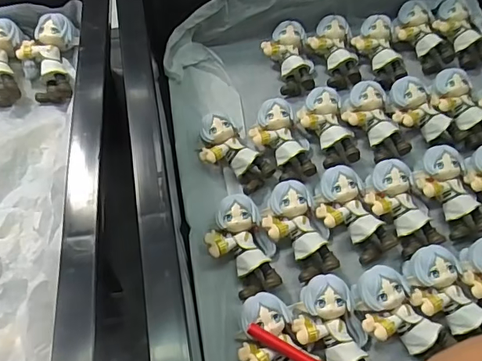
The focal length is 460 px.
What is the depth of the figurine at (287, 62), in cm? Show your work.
Edges: (278, 24), (308, 91)
Real size ≈ 5.8 cm
Size in pixels = √((308 − 278)² + (91 − 24)²) = 73 px
Distance from the camera = focal length × real size / size in pixels = 460 × 5.8 / 73 = 36.5 cm
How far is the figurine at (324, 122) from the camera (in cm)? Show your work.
Edges: (317, 86), (347, 164)
Real size ≈ 5.9 cm
Size in pixels = √((347 − 317)² + (164 − 86)²) = 84 px
Distance from the camera = focal length × real size / size in pixels = 460 × 5.9 / 84 = 32.3 cm
